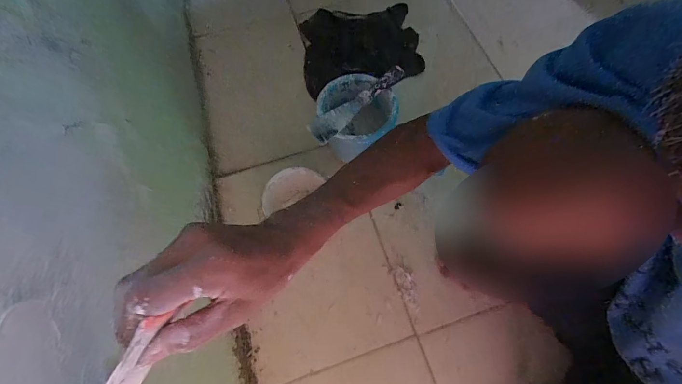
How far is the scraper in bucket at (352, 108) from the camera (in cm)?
58.2
